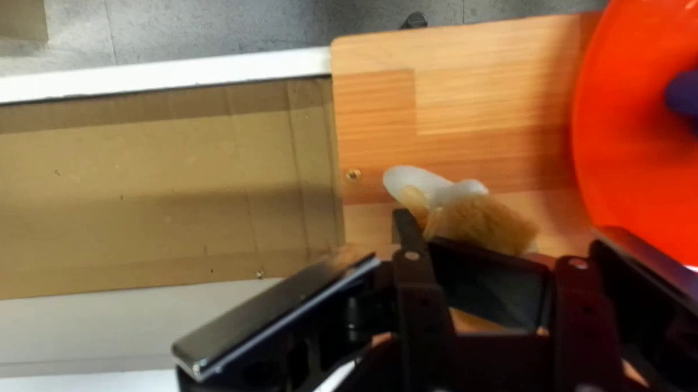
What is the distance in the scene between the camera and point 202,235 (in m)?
0.333

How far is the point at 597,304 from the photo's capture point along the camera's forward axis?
0.101 m

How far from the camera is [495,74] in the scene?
0.609ft

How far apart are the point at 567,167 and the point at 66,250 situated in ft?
1.167

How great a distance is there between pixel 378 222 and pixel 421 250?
82mm

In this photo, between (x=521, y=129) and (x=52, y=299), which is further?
(x=52, y=299)

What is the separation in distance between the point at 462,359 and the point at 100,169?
0.308 meters

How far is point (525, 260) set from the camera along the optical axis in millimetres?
124

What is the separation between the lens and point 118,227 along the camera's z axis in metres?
0.325

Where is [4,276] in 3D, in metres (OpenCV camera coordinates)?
(-0.278, 0.065, 0.338)

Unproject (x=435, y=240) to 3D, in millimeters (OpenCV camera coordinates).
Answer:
(29, 15, 140)

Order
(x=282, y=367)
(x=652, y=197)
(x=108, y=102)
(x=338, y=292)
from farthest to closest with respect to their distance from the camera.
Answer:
(x=108, y=102), (x=652, y=197), (x=338, y=292), (x=282, y=367)

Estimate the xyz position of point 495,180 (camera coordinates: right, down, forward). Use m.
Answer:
(0.069, -0.007, 0.200)

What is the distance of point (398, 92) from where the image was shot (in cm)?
19.0

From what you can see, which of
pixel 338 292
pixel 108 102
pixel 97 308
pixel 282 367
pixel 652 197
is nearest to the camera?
pixel 282 367

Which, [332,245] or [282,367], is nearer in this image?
[282,367]

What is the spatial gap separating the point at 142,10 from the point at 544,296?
81.9 cm

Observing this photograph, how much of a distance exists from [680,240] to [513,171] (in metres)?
0.078

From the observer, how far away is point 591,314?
0.308ft

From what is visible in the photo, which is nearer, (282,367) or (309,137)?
(282,367)

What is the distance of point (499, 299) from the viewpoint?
9.8cm

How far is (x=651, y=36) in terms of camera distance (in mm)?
161

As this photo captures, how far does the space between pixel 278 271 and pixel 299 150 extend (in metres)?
0.105
